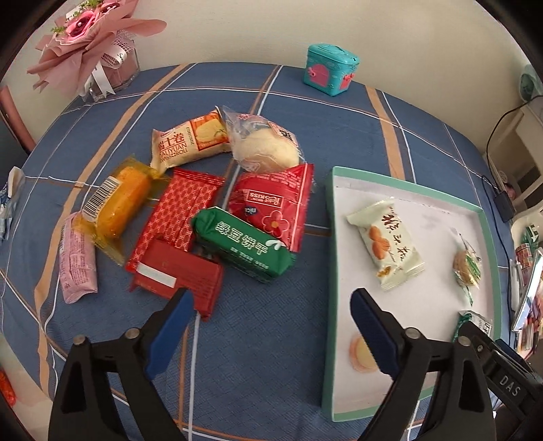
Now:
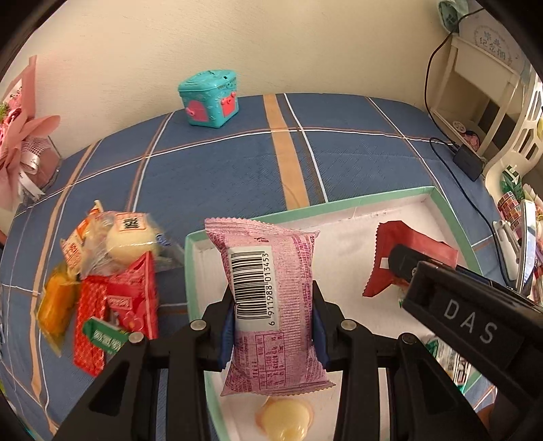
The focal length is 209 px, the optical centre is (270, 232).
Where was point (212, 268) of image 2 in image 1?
[337, 202]
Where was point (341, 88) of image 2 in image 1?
[424, 106]
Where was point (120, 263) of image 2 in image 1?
[272, 164]
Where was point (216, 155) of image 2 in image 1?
[336, 117]
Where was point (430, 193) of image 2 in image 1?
[478, 213]
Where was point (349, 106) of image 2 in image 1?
[430, 124]
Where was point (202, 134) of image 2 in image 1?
[317, 95]
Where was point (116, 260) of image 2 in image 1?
[270, 159]
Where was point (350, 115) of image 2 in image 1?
[431, 132]
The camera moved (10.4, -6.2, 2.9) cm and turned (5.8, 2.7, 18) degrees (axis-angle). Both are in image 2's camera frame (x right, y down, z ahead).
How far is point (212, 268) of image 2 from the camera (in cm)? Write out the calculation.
Same point in image 1: (337, 202)
Lens distortion: small
Without the rotation = (337, 202) rotated by (-5.8, -2.7, -18) degrees = (317, 206)
Disparity in x = 317 - 212 = 105 px
Pixels from centre = 317 - 270 = 47 px
Depth = (focal length * move right - pixels from centre * move ahead) / disparity = (209 * 10.4 - 47 * 2.9) / 105 = (2173.6 - 136.3) / 105 = 2037.3 / 105 = 19.4 cm
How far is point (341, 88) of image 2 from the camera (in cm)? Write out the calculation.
Same point in image 1: (424, 106)
Lens distortion: too large to triangulate
Estimated depth: about 37.7 cm
